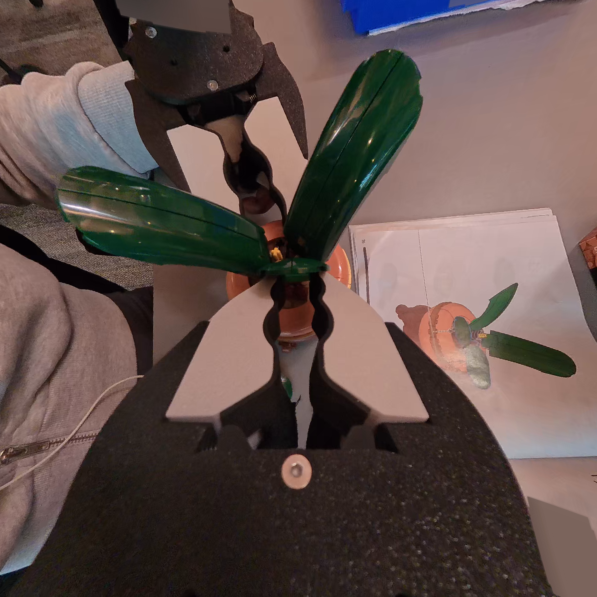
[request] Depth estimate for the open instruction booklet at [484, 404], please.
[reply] 185 millimetres
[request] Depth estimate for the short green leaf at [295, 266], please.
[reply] 103 millimetres
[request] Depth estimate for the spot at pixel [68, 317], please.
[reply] 239 millimetres
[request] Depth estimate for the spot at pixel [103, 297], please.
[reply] 325 millimetres
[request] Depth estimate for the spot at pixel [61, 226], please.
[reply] 1128 millimetres
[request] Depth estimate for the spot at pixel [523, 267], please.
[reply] 214 millimetres
